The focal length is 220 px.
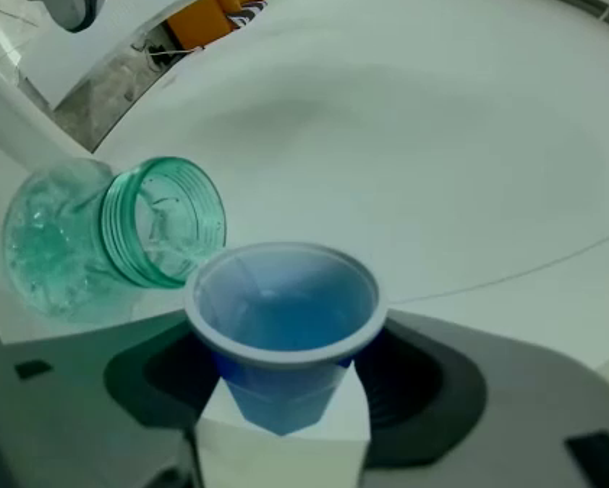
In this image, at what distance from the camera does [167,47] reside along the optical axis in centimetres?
105.5

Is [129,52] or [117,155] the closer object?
[117,155]

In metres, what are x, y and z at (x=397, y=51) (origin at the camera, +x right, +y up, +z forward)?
(0.202, 0.381, 0.327)

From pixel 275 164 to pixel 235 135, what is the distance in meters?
0.13

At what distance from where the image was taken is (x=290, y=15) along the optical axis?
812mm

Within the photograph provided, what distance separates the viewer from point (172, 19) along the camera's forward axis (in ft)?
2.93

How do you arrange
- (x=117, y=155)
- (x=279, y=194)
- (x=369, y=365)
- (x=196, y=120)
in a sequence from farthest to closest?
(x=117, y=155) → (x=196, y=120) → (x=279, y=194) → (x=369, y=365)

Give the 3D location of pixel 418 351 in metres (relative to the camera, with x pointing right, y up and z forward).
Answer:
(0.033, -0.032, 0.060)

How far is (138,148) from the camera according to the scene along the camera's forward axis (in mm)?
464

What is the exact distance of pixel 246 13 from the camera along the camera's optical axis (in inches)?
42.71

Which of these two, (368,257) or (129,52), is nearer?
(368,257)

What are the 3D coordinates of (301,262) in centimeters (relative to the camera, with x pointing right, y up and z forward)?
(-0.1, -0.9, 10.5)

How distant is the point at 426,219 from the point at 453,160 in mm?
82

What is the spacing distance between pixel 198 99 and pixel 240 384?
0.68 meters

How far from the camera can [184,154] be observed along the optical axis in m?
0.36

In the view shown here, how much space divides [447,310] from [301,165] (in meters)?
0.21

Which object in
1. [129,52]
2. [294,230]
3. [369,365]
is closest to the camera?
[369,365]

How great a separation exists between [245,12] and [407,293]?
6.808ft

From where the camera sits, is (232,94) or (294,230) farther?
(232,94)

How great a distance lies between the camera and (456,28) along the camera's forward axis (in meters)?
0.33

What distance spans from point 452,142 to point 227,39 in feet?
4.83

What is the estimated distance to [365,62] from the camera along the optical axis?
0.33 meters

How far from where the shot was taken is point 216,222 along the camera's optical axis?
125 mm
